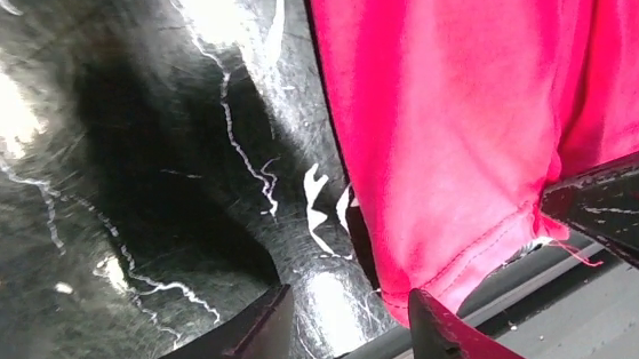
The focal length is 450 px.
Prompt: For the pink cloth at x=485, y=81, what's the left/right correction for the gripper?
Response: 1.7 inches to the right

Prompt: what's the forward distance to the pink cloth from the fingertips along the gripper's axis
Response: 1.9 inches

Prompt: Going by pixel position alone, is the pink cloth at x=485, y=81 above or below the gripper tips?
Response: above

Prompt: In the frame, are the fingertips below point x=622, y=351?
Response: no

